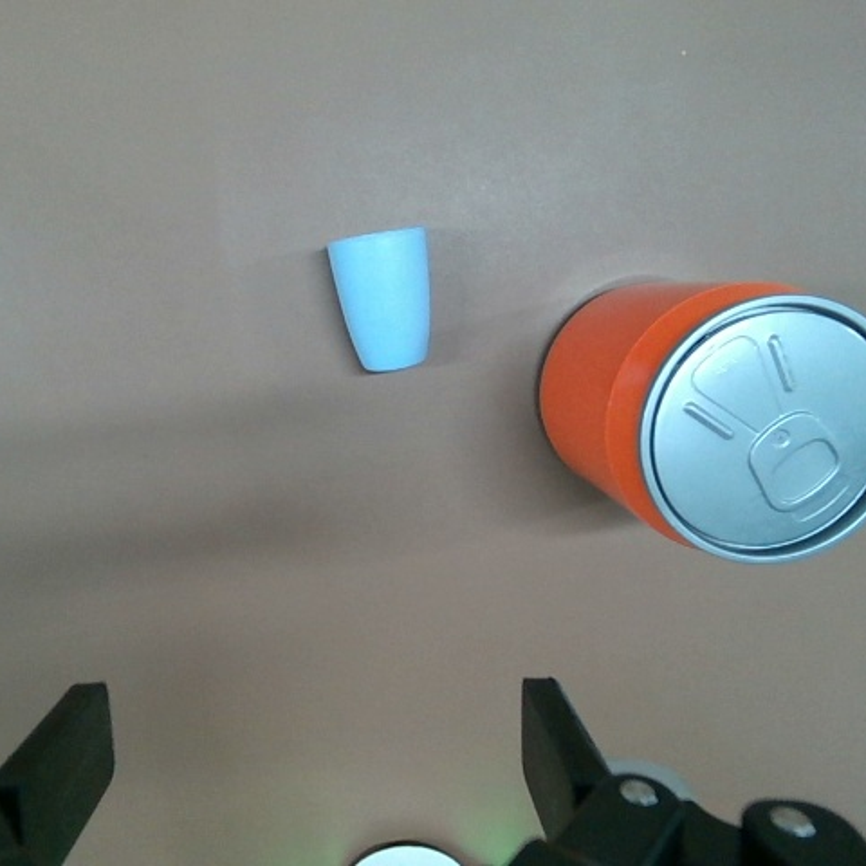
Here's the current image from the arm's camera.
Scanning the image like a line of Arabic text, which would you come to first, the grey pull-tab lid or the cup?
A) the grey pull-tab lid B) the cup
A
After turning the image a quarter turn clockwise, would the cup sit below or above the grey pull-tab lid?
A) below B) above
B
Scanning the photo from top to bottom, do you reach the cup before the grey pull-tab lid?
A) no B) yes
B
